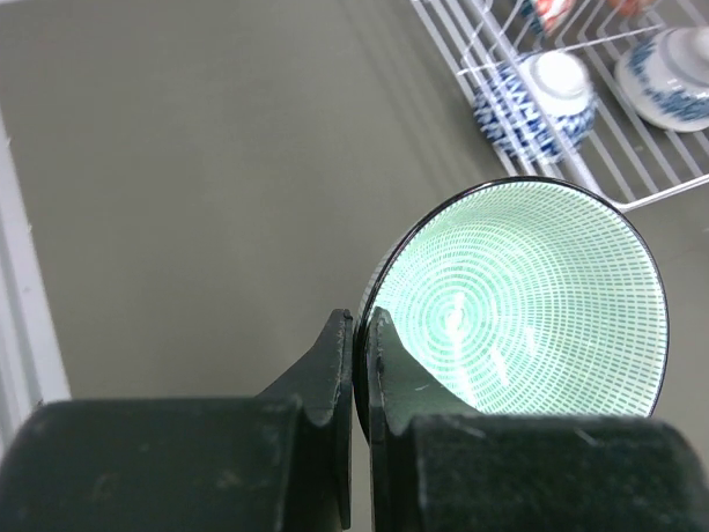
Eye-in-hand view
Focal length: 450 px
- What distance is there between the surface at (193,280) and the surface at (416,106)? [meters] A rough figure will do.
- ~0.28 meters
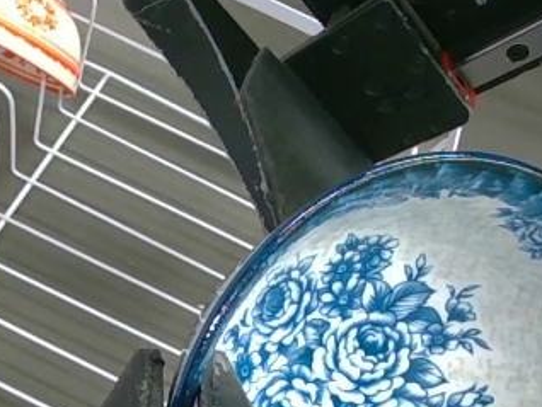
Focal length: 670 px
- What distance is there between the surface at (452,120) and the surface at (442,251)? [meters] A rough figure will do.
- ~0.07 meters
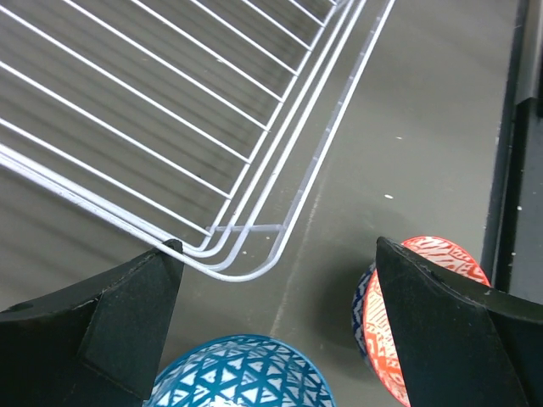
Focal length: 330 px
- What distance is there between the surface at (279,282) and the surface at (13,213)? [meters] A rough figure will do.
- ~0.18 meters
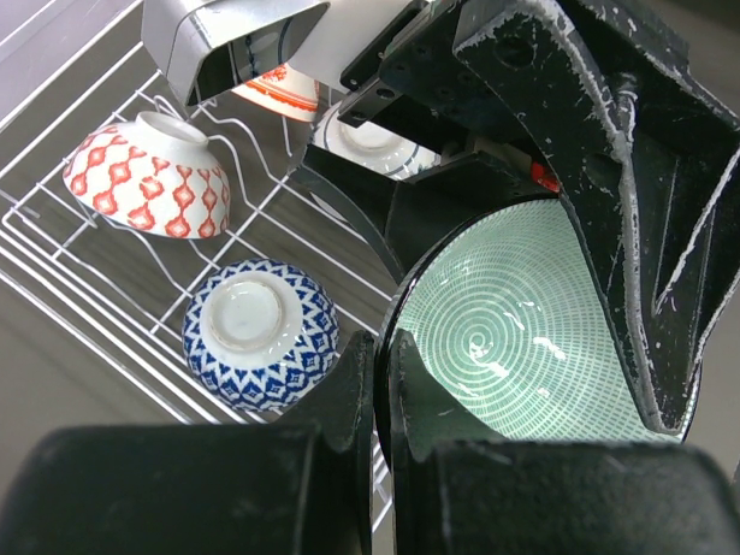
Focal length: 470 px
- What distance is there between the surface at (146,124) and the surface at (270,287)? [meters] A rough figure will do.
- ~0.14 meters
